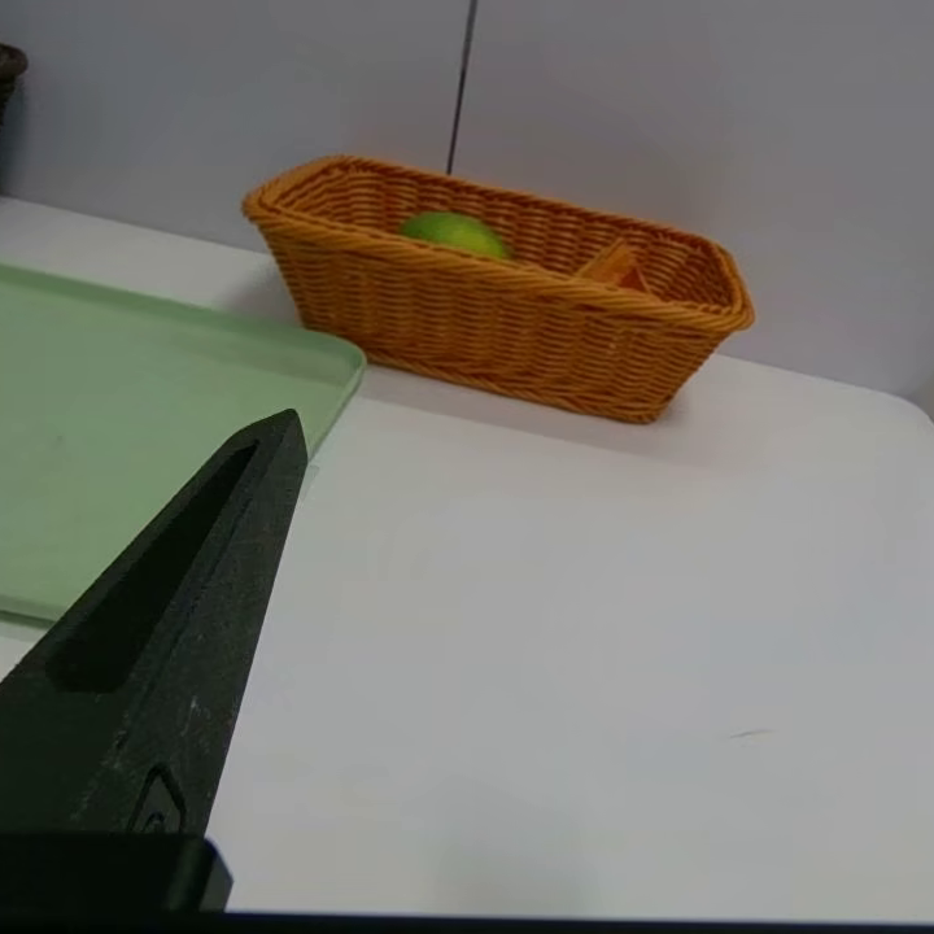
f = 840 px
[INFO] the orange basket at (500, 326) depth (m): 0.48
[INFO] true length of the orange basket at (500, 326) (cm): 25
